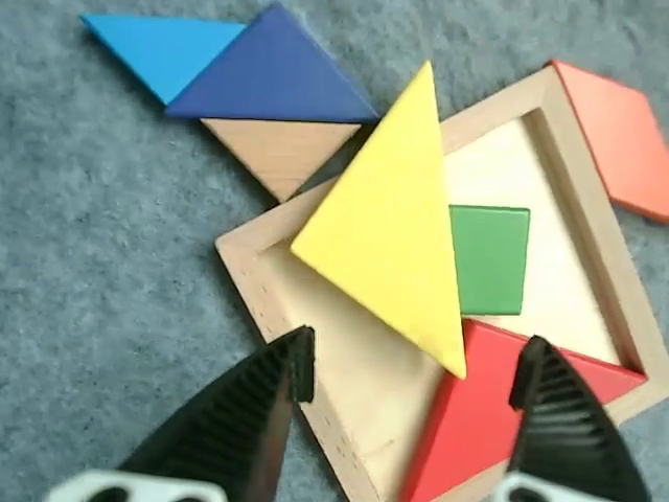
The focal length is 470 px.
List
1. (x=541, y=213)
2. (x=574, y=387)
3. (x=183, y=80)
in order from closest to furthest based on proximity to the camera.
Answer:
(x=574, y=387) → (x=183, y=80) → (x=541, y=213)

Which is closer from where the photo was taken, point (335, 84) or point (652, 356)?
point (335, 84)

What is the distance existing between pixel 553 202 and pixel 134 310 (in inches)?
5.64

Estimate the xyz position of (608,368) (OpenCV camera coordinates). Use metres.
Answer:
(0.091, 0.040, 0.164)

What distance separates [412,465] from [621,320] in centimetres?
8.8

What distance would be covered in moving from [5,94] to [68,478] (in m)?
0.122

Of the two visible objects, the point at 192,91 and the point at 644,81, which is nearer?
the point at 192,91

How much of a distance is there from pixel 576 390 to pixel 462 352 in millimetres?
50

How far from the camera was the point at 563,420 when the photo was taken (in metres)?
0.088

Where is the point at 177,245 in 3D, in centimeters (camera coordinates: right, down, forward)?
(-5.4, -0.2, 15.0)

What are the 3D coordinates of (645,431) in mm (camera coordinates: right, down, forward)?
(113, 68, 178)

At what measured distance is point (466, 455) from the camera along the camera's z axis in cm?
15.9

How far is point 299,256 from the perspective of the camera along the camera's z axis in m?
0.138

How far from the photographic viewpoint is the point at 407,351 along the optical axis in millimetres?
161

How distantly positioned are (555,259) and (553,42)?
74mm

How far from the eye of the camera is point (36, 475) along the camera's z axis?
0.152 m

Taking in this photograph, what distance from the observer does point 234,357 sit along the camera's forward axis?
0.155m

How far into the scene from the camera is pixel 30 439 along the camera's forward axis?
0.150 m

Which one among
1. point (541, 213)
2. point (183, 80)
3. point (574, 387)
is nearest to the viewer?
point (574, 387)

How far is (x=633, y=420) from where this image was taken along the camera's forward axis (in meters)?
0.177

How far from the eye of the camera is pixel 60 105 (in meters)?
0.142

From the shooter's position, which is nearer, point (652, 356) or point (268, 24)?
point (268, 24)
